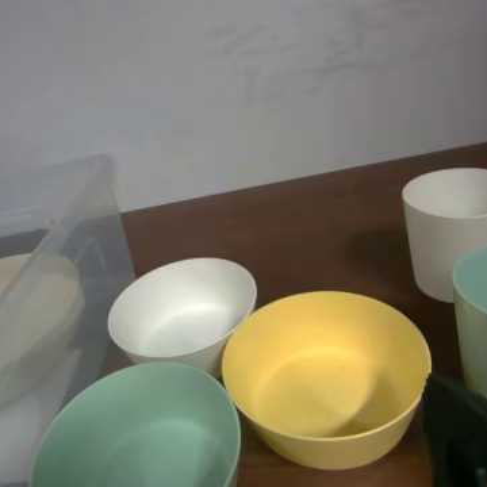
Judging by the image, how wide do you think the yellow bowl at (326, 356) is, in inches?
4.6 inches or so.
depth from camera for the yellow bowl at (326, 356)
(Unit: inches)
Maybe 12.5 inches.
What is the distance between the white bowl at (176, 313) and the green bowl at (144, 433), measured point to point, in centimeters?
It comes to 12.5 centimeters.
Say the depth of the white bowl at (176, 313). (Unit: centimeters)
The white bowl at (176, 313) sits about 40.2 centimeters away.
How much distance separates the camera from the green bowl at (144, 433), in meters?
I'd estimate 0.296 meters.
